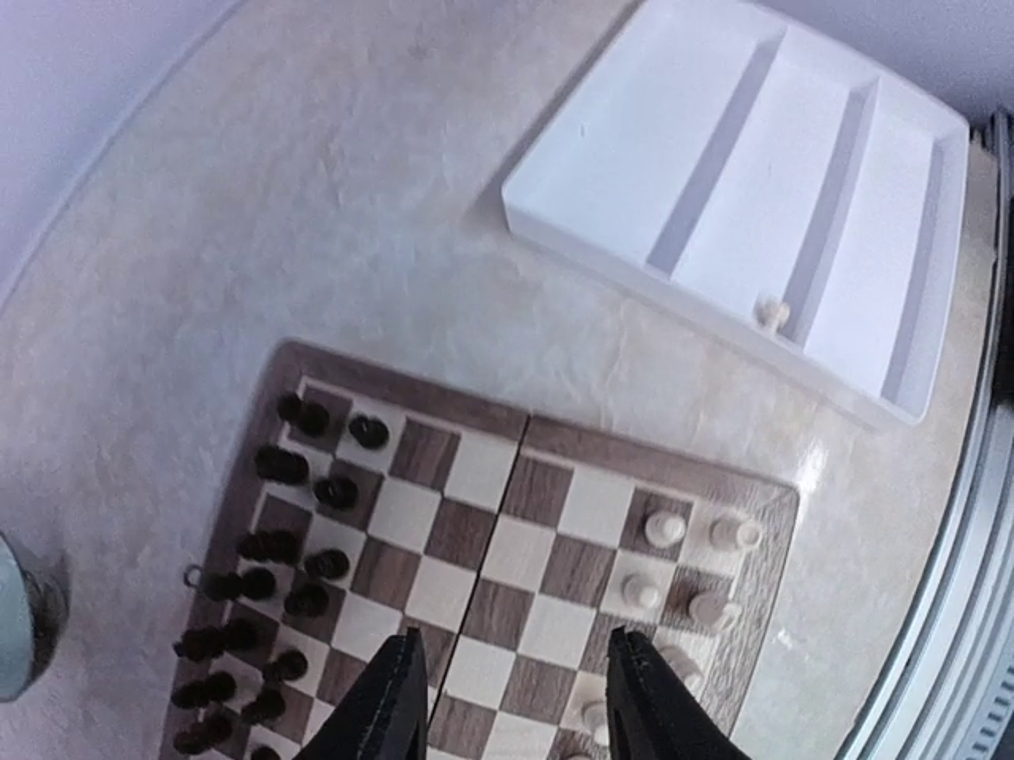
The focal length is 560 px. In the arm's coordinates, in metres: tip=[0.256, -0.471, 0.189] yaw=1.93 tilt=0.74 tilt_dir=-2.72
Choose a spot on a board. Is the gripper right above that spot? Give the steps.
Board: at (477, 524)
Spot straight below the gripper: (535, 585)
Gap right in the picture ~ -0.027 m
Gap up in the picture ~ 0.030 m
Picture right, in the arm's axes = (cos(yaw), sin(yaw)) = (cos(1.93), sin(1.93)) = (-0.352, 0.936)
Picture up, in the arm's axes = (-sin(yaw), cos(yaw)) = (-0.936, -0.352)
Move = gap right * picture right + gap up * picture up = -0.027 * (-0.352, 0.936) + 0.030 * (-0.936, -0.352) = (-0.019, -0.036) m
Target = tip + move = (0.256, -0.471) + (-0.019, -0.036) = (0.237, -0.507) m
Distance to move = sqrt((-0.019)**2 + (-0.036)**2) = 0.041 m
Lined up (within 0.02 m)? 0.041 >= 0.02, so no
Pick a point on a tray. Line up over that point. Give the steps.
Tray: at (713, 143)
Spot straight below the gripper: (535, 585)
Gap right in the picture ~ 0.129 m
Gap up in the picture ~ 0.266 m
Picture right, in the arm's axes = (cos(yaw), sin(yaw)) = (cos(1.93), sin(1.93)) = (-0.352, 0.936)
Picture up, in the arm's axes = (-sin(yaw), cos(yaw)) = (-0.936, -0.352)
Move = gap right * picture right + gap up * picture up = 0.129 * (-0.352, 0.936) + 0.266 * (-0.936, -0.352) = (-0.294, 0.027) m
Target = tip + move = (0.256, -0.471) + (-0.294, 0.027) = (-0.038, -0.444) m
Distance to move = sqrt((-0.294)**2 + 0.027**2) = 0.295 m
Lined up before moving (within 0.02 m)? 0.295 >= 0.02, so no
